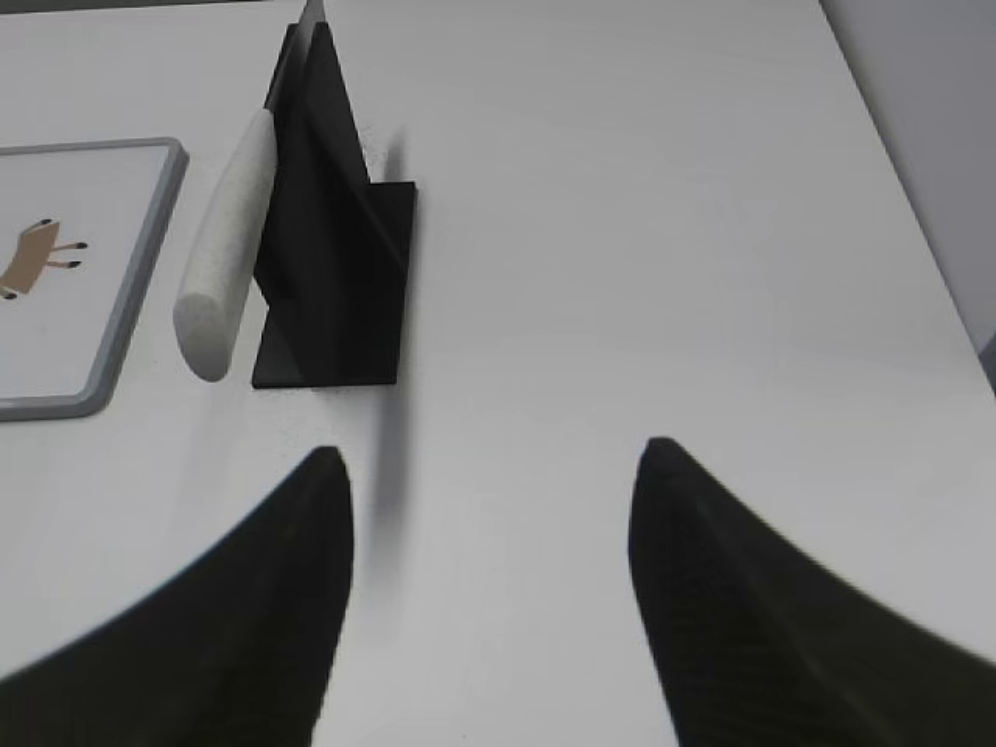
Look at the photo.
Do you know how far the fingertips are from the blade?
About 12.0 inches.

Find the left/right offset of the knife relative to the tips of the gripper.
Left: 3.6 inches.

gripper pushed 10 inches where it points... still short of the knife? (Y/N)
N.

